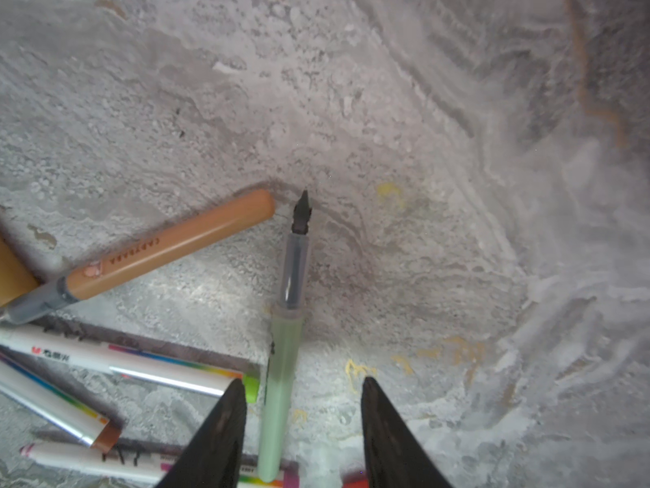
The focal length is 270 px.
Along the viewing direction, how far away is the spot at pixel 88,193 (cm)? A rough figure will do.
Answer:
9 centimeters.
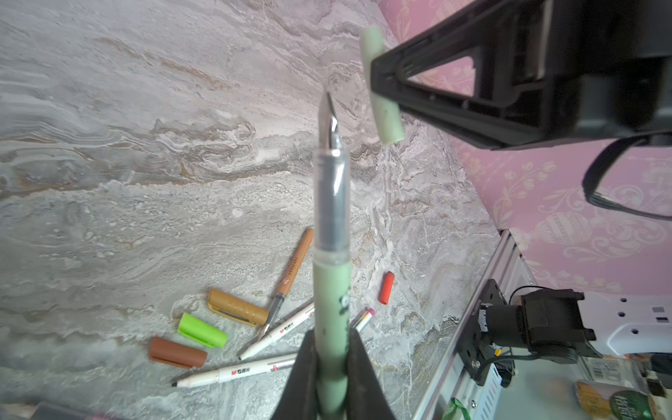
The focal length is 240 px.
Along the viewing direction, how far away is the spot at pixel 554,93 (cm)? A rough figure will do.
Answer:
9 centimeters.
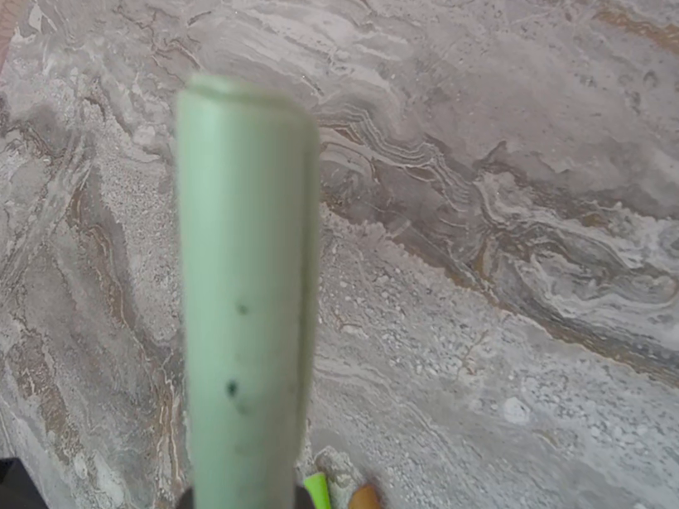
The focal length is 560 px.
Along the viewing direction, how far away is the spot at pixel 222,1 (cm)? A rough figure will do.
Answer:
39 centimeters.
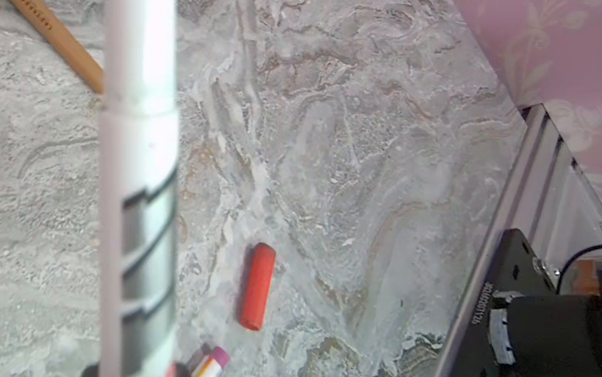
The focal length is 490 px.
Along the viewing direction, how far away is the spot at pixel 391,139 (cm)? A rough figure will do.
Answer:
44 centimeters.
